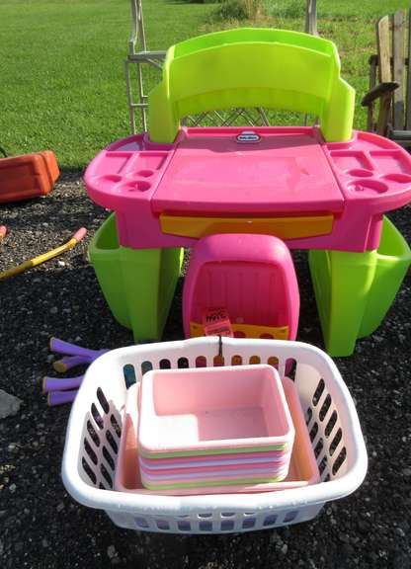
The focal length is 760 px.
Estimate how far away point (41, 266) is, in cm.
235.9
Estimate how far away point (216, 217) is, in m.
1.67
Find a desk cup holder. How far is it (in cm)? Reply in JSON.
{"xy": [368, 186], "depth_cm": 172.3}
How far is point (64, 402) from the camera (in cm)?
177.5
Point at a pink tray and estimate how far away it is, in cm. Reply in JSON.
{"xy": [292, 480], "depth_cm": 149.8}
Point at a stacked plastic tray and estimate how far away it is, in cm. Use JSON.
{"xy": [212, 427], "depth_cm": 156.1}
